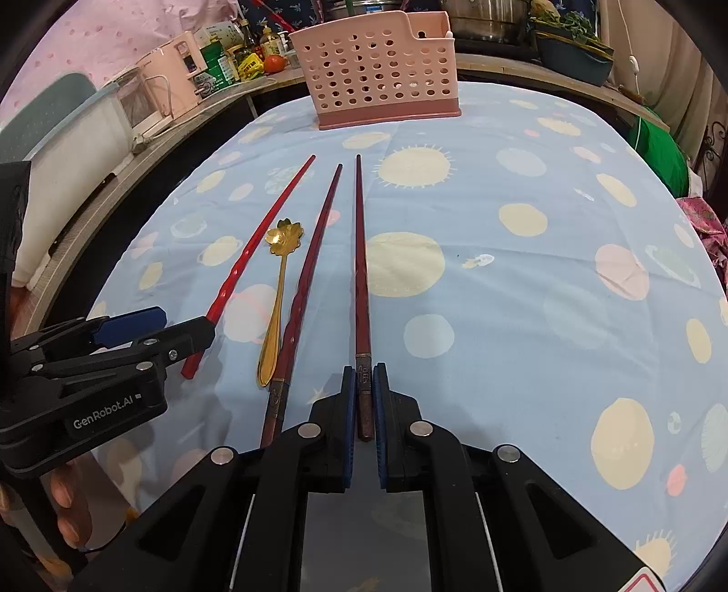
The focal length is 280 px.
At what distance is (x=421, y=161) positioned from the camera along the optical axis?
220mm

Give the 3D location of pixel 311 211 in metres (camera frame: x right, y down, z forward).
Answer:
(-0.042, -0.073, 0.208)

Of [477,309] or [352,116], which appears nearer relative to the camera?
[477,309]

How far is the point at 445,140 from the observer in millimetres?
237

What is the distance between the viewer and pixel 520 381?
11.2cm

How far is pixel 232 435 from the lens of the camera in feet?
0.405

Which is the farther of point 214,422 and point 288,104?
point 288,104

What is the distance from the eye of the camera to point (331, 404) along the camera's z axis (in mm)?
92

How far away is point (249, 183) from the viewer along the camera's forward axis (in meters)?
0.263

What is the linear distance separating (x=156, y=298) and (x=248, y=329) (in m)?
0.118

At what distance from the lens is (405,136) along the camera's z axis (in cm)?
25.3

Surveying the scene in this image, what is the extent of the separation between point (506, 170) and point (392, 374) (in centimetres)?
19.1

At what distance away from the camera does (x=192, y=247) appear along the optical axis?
8.74 inches

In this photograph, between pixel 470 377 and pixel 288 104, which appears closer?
pixel 470 377

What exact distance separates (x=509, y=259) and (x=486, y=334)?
0.052 metres

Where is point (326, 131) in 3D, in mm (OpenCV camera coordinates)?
(-50, -221, 306)

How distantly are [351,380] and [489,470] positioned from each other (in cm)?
6.2
